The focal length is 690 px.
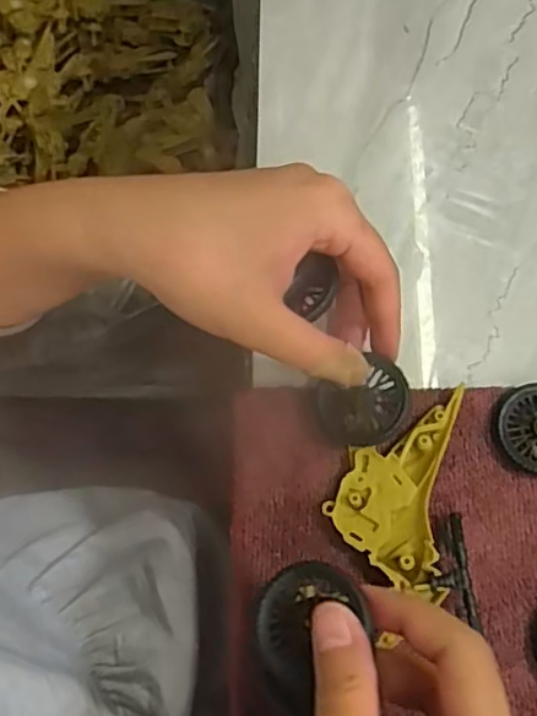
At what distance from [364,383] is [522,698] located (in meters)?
0.131

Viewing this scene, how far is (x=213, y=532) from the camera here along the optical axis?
0.449 metres

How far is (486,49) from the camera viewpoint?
0.345 metres

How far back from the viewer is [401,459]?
27.5 centimetres

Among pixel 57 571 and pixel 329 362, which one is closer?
pixel 329 362

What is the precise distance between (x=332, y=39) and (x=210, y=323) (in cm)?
20.0

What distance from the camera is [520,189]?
1.055ft

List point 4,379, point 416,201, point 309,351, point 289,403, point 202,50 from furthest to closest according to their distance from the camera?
1. point 202,50
2. point 4,379
3. point 416,201
4. point 289,403
5. point 309,351

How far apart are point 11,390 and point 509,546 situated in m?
0.450

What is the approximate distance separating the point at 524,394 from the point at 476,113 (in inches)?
5.84

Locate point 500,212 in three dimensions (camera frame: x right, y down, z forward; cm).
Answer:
(11.1, -6.9, 31.9)

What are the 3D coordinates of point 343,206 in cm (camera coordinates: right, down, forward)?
(2.7, -5.4, 24.4)

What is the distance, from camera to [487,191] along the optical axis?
0.322m

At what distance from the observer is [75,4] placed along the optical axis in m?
0.658

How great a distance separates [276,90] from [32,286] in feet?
0.551

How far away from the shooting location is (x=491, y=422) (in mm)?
283

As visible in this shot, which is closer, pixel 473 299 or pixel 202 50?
pixel 473 299

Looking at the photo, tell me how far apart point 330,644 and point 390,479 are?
8.0 centimetres

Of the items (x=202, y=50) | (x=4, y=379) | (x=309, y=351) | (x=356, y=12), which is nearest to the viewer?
(x=309, y=351)

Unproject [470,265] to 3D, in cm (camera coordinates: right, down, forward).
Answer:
(9.4, -4.3, 31.4)

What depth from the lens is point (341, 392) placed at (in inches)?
11.08

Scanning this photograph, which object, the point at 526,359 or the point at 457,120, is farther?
the point at 457,120

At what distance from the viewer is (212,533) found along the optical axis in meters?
0.448
